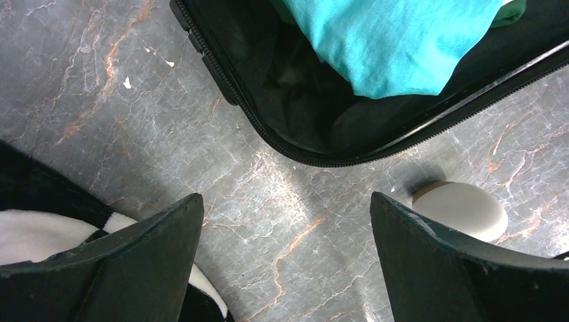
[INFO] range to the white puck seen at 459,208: 240 mm
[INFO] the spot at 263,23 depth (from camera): 240 mm
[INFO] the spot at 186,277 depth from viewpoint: 127 mm
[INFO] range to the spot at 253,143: 296 mm
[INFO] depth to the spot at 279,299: 340 mm
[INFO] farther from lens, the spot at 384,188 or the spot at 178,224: the spot at 384,188
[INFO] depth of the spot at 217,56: 168 mm
